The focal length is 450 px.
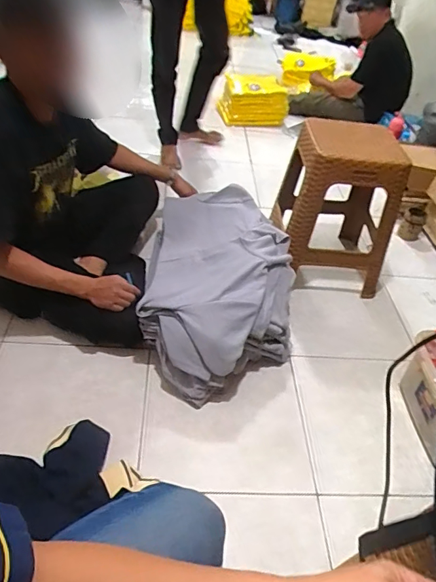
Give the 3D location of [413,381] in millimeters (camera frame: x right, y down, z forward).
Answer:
(492, 228, 1134)

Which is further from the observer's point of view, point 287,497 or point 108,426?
point 108,426

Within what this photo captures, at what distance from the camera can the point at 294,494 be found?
98.6cm

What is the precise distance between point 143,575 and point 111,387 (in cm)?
80.6

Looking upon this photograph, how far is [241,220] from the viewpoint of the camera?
1381 mm

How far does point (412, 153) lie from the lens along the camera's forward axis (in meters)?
2.16

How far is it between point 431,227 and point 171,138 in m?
1.31

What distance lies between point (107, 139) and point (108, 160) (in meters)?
0.08

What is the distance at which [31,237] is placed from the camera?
139.5 cm

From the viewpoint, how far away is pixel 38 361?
1.24 metres

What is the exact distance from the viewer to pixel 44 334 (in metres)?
1.28

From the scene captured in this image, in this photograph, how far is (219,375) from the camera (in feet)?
3.59

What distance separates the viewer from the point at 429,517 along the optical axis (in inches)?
17.11

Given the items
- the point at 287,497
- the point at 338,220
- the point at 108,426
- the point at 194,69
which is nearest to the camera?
the point at 287,497

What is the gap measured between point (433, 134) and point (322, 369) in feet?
4.77

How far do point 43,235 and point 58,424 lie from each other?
2.082ft

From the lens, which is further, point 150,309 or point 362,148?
point 362,148

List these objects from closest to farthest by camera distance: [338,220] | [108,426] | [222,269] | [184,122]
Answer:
[108,426] < [222,269] < [338,220] < [184,122]

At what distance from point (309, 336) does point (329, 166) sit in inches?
19.22

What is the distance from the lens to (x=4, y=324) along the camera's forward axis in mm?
1312

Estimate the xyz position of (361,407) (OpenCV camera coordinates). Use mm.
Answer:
(376, 308, 1187)

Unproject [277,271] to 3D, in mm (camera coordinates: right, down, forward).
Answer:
(162, -52, 1219)
